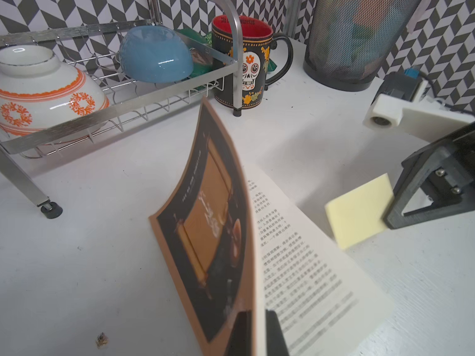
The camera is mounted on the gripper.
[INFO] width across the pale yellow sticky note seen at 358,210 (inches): 2.6
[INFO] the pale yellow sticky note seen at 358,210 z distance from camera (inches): 8.5
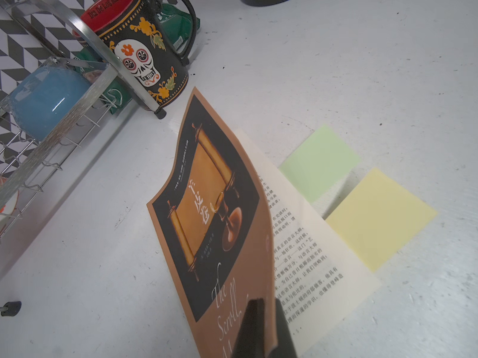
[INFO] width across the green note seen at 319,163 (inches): 2.6
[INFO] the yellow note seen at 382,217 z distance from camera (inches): 6.6
